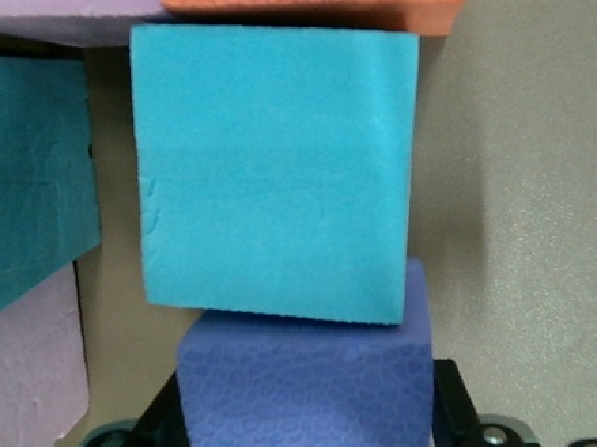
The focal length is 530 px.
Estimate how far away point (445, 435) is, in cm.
12.5
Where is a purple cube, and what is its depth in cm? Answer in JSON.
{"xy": [308, 404], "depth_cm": 12.3}
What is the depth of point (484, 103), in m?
0.159
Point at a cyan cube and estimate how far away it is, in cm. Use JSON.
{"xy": [276, 177], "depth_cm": 10.7}
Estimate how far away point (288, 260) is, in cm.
11.0
